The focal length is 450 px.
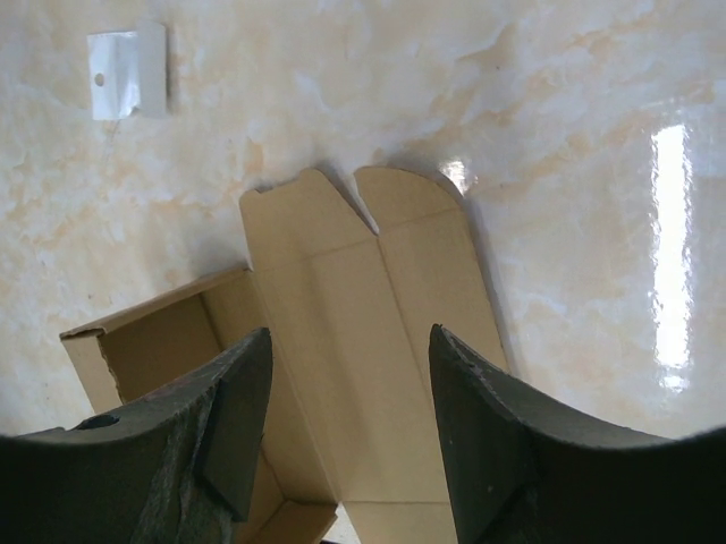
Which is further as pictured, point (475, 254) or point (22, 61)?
point (22, 61)

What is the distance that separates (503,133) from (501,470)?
0.552ft

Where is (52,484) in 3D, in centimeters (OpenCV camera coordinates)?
(-3.2, 2.1, 4.5)

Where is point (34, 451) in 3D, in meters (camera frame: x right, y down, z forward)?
(-0.030, 0.016, 0.040)

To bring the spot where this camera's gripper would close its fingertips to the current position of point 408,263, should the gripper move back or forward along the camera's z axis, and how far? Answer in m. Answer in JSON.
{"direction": "forward", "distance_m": 0.090}

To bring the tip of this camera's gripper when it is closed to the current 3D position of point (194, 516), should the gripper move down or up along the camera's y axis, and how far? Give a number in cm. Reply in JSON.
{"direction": "down", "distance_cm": 2.1}

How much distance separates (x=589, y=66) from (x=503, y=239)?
83 mm

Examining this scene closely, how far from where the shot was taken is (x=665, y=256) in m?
0.194

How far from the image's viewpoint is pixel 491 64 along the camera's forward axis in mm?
199

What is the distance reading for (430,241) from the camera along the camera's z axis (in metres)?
0.229

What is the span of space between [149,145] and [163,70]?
0.159 ft

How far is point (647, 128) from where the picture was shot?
18.4cm

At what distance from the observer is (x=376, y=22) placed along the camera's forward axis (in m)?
0.213

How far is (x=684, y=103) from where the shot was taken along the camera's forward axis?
0.177 metres

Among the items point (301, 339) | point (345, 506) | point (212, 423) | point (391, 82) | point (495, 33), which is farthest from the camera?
point (345, 506)

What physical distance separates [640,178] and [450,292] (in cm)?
9.9

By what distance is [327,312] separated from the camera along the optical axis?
0.270 meters

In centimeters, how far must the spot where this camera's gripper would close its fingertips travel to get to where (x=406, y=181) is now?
9.8

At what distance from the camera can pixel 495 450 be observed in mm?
80

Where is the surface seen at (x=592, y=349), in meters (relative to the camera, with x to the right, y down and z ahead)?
(0.113, 0.036, 0.217)

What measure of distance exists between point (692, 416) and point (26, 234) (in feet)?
1.550

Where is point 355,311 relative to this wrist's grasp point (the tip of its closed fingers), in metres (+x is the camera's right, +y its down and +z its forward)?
(-0.001, 0.001, 0.113)

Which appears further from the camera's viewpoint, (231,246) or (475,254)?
(231,246)

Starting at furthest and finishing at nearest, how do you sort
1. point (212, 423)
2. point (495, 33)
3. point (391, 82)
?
point (391, 82), point (495, 33), point (212, 423)

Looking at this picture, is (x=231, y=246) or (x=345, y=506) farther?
(x=345, y=506)

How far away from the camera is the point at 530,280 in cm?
22.0
